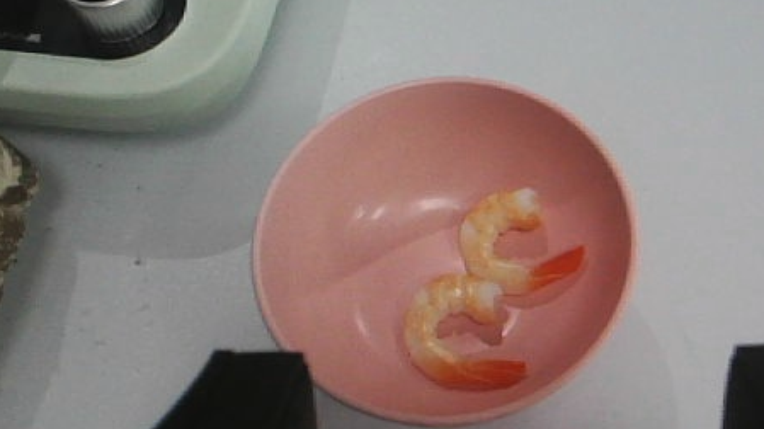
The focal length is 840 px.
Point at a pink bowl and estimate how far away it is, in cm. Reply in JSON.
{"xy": [368, 201], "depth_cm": 33.9}
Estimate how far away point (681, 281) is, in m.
0.349
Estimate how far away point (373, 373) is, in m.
0.308
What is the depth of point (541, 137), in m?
0.330
